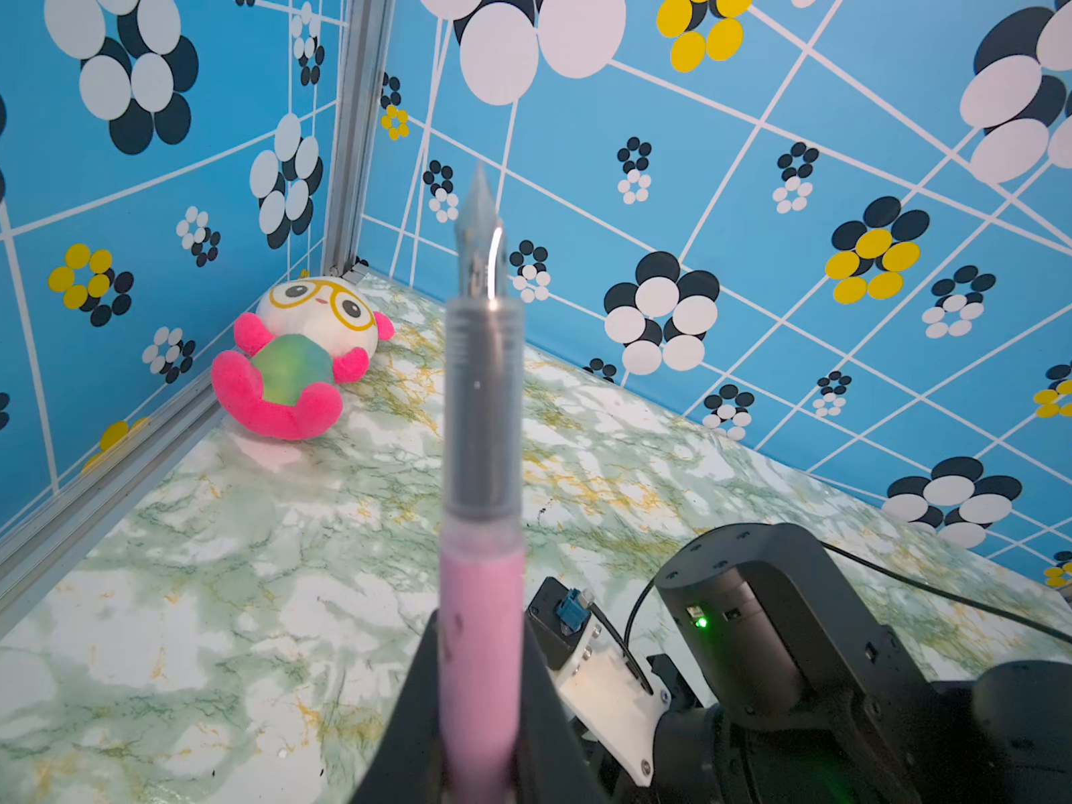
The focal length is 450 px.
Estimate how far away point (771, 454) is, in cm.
69.4
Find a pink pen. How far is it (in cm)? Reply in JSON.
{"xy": [484, 674], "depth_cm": 5.8}
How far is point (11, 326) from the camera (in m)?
0.286
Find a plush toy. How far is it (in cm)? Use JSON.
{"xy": [310, 336], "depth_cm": 43.2}
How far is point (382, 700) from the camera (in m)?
0.310
